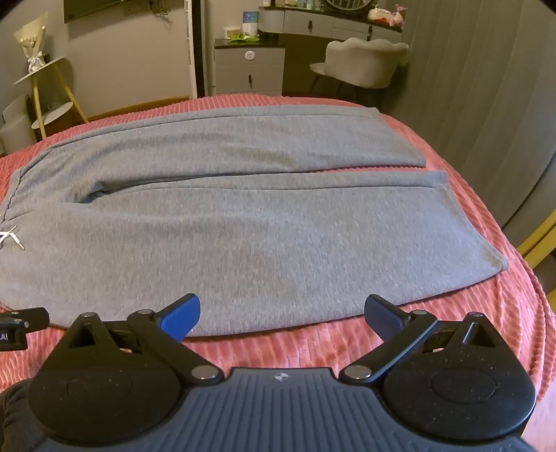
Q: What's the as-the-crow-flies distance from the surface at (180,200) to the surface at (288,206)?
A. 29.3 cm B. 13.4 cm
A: B
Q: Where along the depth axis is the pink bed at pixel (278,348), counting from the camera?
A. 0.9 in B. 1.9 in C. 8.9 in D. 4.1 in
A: C
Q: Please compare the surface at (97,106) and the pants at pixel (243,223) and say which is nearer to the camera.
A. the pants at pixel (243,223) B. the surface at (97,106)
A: A
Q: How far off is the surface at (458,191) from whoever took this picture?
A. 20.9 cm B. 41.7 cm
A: B
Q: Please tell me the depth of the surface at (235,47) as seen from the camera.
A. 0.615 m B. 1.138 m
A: B
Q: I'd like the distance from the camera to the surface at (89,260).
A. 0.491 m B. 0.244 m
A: B
